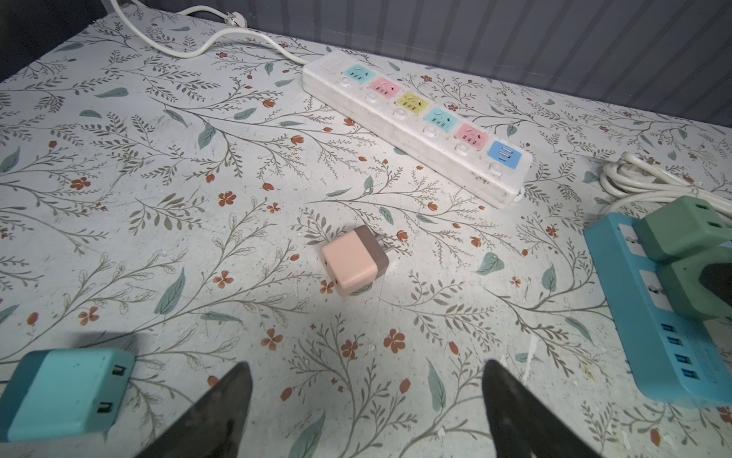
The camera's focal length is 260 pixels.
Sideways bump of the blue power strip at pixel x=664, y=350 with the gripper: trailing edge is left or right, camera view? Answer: Left
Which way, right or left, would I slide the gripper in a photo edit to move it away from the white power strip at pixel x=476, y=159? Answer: Left
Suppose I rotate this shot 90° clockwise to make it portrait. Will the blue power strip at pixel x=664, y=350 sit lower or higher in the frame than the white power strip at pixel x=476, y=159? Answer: Lower
